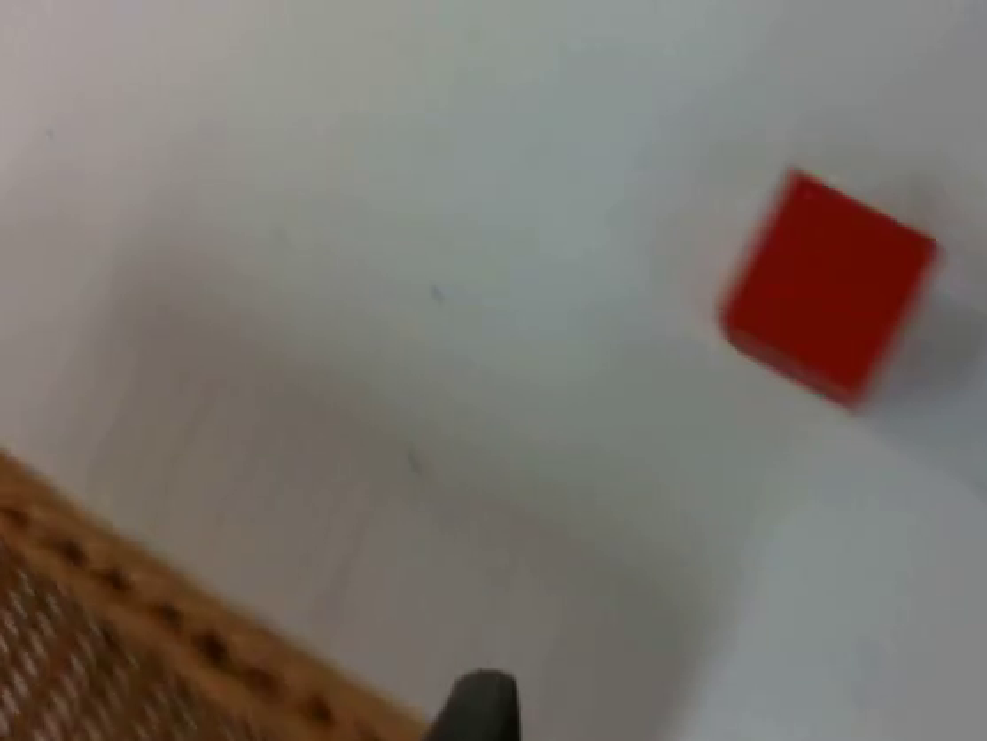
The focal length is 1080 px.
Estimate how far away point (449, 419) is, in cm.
38.6
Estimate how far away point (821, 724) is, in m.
0.349
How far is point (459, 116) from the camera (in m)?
0.399
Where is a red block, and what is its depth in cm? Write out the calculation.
Pixel: (828, 286)
Edges: (780, 375), (871, 206)
Apparent size = √((871 - 780)² + (375 - 206)²) = 192 px
Real size ≈ 5.9 cm
Depth = focal length × real size / apparent size = 1080 × 5.9 / 192 = 33.2 cm
